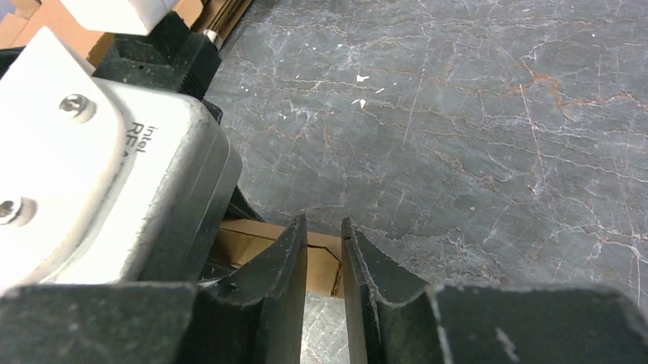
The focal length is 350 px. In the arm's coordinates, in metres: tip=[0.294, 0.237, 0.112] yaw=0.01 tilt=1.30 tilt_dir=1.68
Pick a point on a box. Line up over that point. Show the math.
Box: at (246, 237)
Spot straight below the gripper: (323, 222)
Gap right in the image ≈ -0.051 m
Gap up in the image ≈ 0.004 m
Image right, in the arm's axes = (cos(yaw), sin(yaw)) = (cos(0.01), sin(0.01)) = (1.000, 0.010)
Image up, in the arm's axes = (-sin(yaw), cos(yaw)) = (-0.010, 1.000)
Move = gap right × image right + gap up × image up = -0.051 × (1.000, 0.010) + 0.004 × (-0.010, 1.000) = (-0.051, 0.003) m
Goal = tip + move = (0.294, 0.237) + (-0.051, 0.003) = (0.243, 0.240) m
Length of the move = √((-0.051)² + 0.003²) = 0.051 m
Lined up before the move (within 0.02 m)? 0.051 ≥ 0.02, so no
